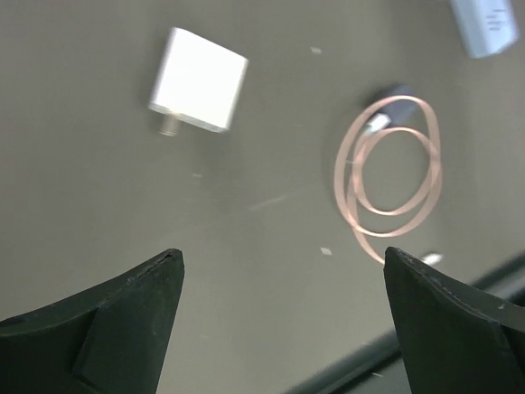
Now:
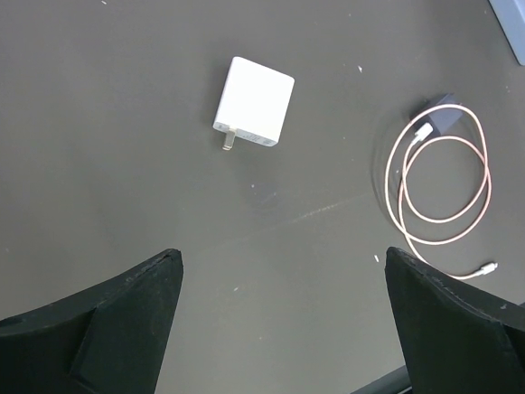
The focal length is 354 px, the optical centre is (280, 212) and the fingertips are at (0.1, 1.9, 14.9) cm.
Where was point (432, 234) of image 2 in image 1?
[379, 226]
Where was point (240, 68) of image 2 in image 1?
[183, 41]
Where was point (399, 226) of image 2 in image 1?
[349, 218]
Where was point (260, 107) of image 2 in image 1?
[206, 89]
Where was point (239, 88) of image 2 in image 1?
[182, 64]
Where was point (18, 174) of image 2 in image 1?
out of view
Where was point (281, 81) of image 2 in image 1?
[230, 60]
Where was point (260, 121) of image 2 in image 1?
[206, 104]
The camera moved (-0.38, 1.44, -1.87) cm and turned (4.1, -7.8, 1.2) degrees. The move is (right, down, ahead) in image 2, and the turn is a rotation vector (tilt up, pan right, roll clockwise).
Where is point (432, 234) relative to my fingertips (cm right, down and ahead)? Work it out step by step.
Match in image 1: (379, 226)
Lens distortion: small
Without the rotation = (379, 226) rotated by (-4.1, 7.8, -1.2) degrees = (435, 250)
Parallax in y = 250 - 234 = 16 px
Pixels from centre = 250 - 212 = 38 px
Depth = (focal length · move down - pixels from centre · move ahead) / parallax = (354 · 1.44 - 38 · (-1.87)) / 16 = (509.76 - (-71.06)) / 16 = 580.82 / 16 = 36.3 cm
Right of the camera = (x - centre x) · depth / focal length = (432 - 280) · 36.3 / 354 = 15.6 cm
Down from the camera = (y - centre y) · depth / focal length = (234 - 212) · 36.3 / 354 = 2.3 cm
From the fingertips = (right, down, depth) - fingertips = (15.6, 2.3, 36.3) - (0.1, 1.9, 14.9) = (15.5, 0.4, 21.4) cm
Between the fingers? no
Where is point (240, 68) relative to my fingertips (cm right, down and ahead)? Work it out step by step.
Match in image 1: (183, 41)
Lens distortion: small
Without the rotation = (183, 41) rotated by (-4.1, 7.8, -1.2) degrees = (232, 77)
Parallax in y = 77 - 68 = 9 px, too small to triangulate
Estimated depth ≈ 28.0 cm
Right of the camera = (x - centre x) · depth / focal length = (240 - 280) · 28.0 / 354 = -3.2 cm
Down from the camera = (y - centre y) · depth / focal length = (68 - 212) · 28.0 / 354 = -11.4 cm
From the fingertips = (right, down, depth) - fingertips = (-3.2, -11.4, 28.0) - (0.1, 1.9, 14.9) = (-3.3, -13.3, 13.1) cm
Between the fingers? no
